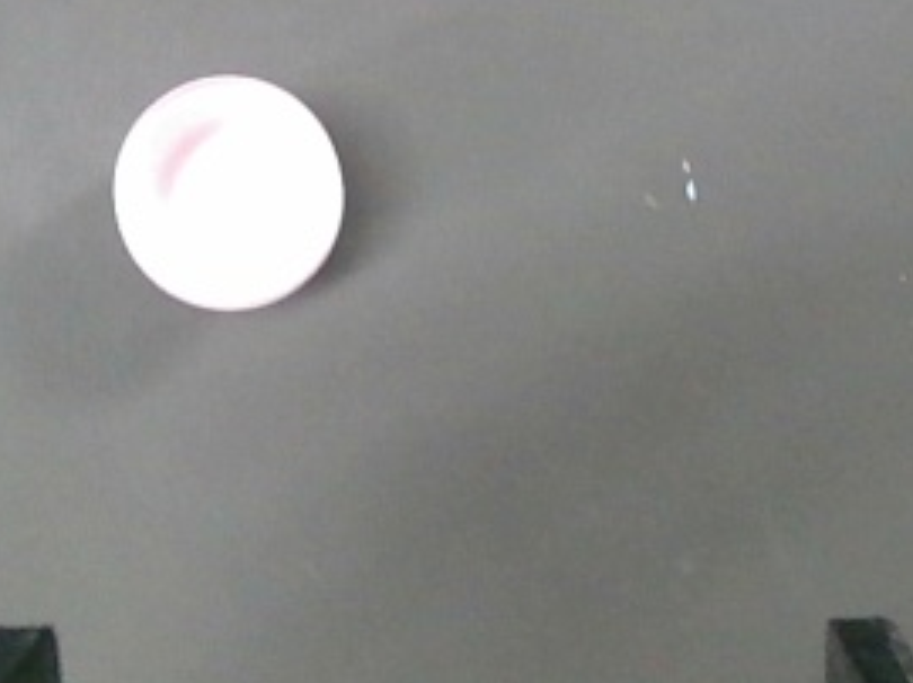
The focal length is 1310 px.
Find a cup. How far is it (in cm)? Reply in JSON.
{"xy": [224, 194], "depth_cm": 46.3}
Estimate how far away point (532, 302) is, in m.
0.562
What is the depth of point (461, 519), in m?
0.557
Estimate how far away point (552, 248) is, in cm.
56.3
